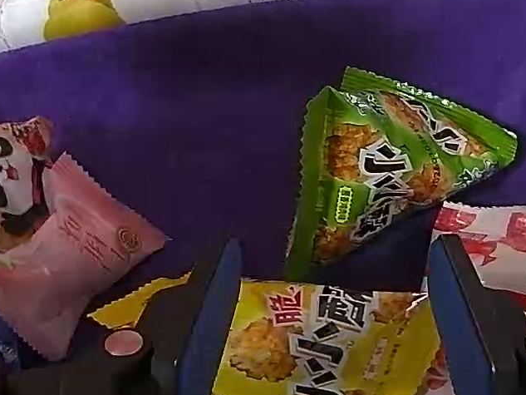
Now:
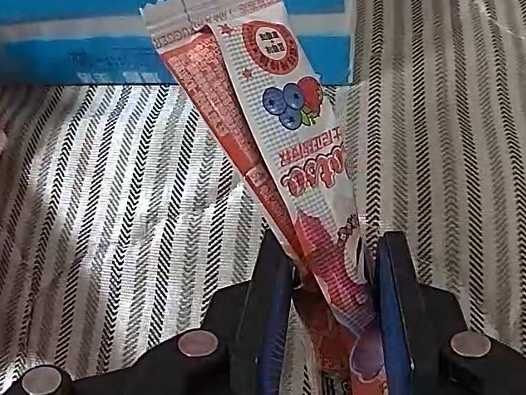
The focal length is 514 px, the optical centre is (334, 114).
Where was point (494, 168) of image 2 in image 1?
out of view
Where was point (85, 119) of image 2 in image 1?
out of view
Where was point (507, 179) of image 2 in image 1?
out of view
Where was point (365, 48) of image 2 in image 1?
out of view
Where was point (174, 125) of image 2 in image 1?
out of view
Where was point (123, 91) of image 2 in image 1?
out of view
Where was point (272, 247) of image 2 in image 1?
on the gripper
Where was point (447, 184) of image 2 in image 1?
out of view
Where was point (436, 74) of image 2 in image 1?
out of view
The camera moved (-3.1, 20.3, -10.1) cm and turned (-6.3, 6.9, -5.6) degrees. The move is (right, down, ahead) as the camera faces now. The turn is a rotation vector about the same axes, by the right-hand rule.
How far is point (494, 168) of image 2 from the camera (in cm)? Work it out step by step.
In image 1: out of view, so can't triangulate
Estimated depth ≈ 16.6 cm
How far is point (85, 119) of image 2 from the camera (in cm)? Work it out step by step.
In image 1: out of view, so can't triangulate
Estimated depth ≈ 17.9 cm
